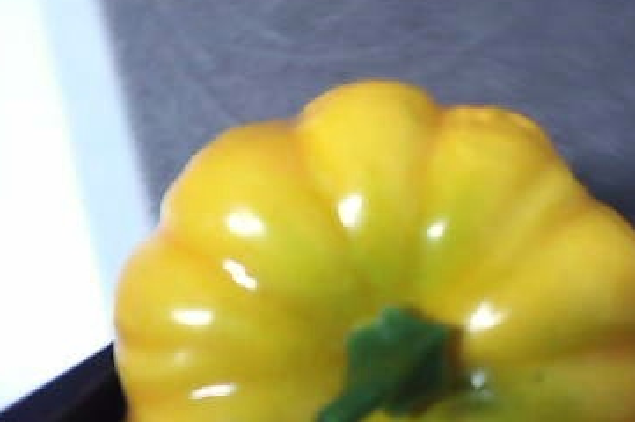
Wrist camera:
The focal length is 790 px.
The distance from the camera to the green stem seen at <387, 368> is 8.6 centimeters.
